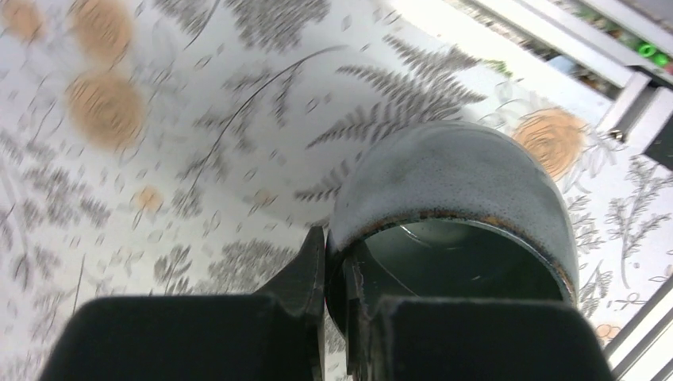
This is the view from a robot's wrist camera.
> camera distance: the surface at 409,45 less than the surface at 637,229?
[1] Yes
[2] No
1
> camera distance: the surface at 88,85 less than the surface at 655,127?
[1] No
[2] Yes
2
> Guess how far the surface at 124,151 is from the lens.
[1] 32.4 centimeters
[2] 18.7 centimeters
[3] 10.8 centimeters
2
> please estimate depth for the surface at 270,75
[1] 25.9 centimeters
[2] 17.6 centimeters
2
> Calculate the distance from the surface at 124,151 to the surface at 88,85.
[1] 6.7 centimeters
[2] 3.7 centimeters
2
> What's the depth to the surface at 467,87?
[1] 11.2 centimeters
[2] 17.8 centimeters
2
